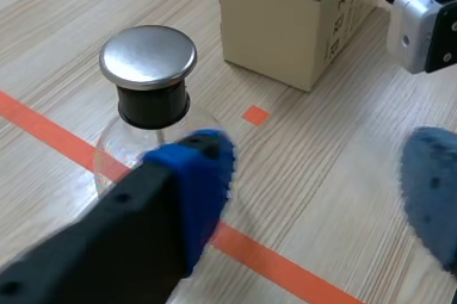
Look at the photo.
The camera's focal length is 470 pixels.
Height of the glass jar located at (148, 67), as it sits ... 6.0 inches.
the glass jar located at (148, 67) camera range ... 9.3 inches.
